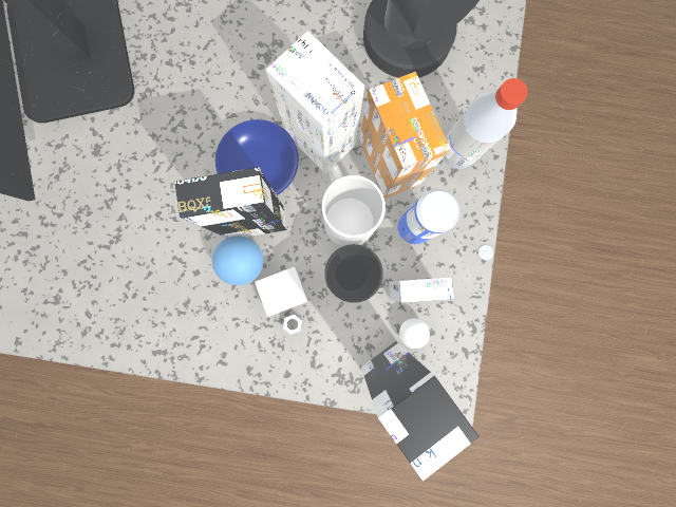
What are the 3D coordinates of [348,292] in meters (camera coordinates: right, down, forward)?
(0.015, 0.056, 0.536)

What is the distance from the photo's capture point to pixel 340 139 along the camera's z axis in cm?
49.1

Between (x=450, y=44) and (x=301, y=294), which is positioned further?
(x=450, y=44)

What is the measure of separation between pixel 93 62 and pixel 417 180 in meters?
0.534

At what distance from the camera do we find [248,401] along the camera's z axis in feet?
4.094

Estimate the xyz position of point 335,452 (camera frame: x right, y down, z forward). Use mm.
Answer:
(-9, 673, 1237)

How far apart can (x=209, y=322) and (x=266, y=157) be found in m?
0.266

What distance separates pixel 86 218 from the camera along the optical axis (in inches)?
22.06

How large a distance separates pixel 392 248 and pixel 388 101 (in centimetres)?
22.0

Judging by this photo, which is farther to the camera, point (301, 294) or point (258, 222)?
point (301, 294)

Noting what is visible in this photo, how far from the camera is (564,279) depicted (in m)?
1.299

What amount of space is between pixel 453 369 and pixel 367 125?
1.231 ft

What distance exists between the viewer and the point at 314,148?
504 millimetres

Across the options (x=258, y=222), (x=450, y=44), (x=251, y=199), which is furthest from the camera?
(x=450, y=44)

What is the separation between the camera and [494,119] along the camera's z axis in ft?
1.416

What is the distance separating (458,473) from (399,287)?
109.0 centimetres

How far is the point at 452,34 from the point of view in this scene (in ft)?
1.828

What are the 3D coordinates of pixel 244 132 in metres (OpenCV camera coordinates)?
(-0.143, -0.185, 0.559)

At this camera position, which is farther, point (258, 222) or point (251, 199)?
point (258, 222)

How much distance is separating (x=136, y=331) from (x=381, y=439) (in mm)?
977

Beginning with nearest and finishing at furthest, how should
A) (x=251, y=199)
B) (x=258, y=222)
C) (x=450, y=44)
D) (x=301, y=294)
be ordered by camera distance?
(x=251, y=199) → (x=258, y=222) → (x=301, y=294) → (x=450, y=44)

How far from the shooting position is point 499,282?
4.247ft

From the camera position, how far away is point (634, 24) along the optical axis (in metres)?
1.386
